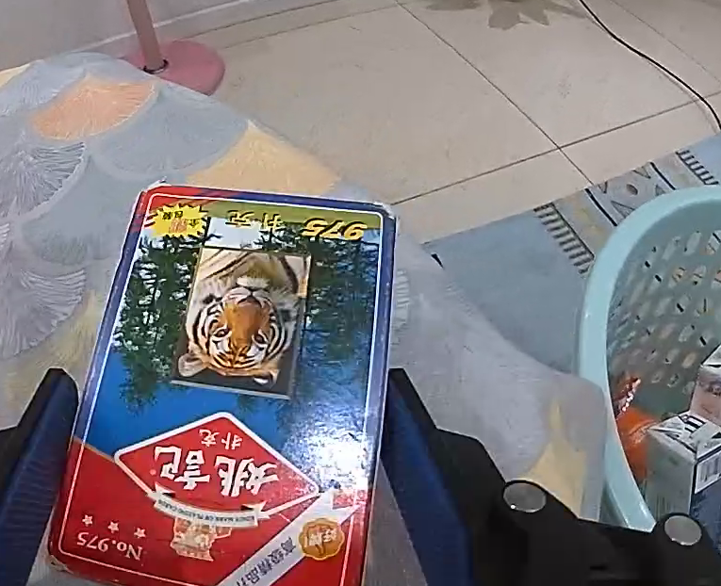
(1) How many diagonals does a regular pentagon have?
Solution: A regular pentagon has five diagonals.
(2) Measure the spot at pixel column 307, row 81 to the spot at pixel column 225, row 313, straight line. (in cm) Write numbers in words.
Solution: one hundred forty-five centimetres
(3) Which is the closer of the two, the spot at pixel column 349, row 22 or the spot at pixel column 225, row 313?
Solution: the spot at pixel column 225, row 313
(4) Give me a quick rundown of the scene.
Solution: A gripper is over a surface covered in a pastel scallop-patterned cloth, with a colorful box with an animal picture between its jaws. A light teal plastic basket with a few items in it sits on the right. Behind are a tiled floor, part of a blue patterned rug, a dark cable and a pink stand base.
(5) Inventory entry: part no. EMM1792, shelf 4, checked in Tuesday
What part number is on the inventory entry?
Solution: EMM1792
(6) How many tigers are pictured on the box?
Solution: One
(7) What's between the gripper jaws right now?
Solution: A boxed deck of playing cards
